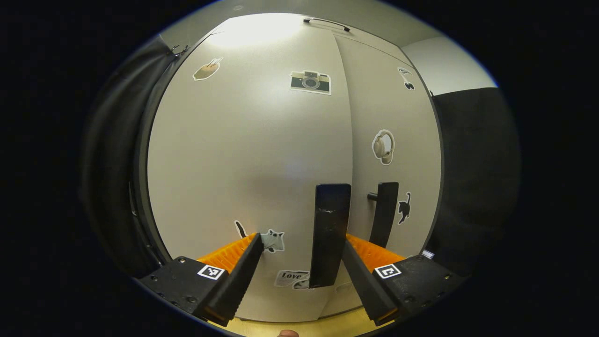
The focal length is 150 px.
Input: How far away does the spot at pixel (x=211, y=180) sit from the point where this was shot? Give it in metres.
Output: Maybe 0.134 metres.
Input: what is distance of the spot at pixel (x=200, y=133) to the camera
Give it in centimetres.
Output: I'd say 13.2 centimetres.
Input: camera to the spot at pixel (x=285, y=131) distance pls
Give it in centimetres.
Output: I'd say 14.5 centimetres.
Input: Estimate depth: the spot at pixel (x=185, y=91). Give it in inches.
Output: 5.0 inches, roughly.
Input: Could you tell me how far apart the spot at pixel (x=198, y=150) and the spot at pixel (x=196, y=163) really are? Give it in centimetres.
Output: Around 1.6 centimetres, point to point.
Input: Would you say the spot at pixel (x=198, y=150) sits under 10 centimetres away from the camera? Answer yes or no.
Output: No.
